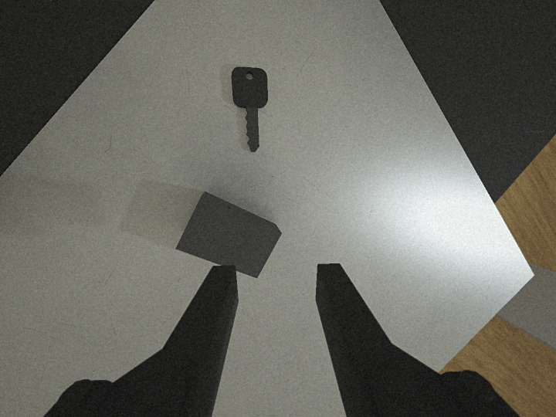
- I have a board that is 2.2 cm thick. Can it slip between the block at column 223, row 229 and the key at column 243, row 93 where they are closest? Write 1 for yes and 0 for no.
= 1
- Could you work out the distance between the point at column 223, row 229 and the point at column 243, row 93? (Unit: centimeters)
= 7.3
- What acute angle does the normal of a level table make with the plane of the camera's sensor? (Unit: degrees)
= 71
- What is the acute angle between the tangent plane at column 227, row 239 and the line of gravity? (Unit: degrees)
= 90
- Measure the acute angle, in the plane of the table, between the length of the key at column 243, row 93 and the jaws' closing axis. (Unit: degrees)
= 89
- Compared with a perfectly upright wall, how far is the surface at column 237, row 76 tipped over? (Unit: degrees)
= 90
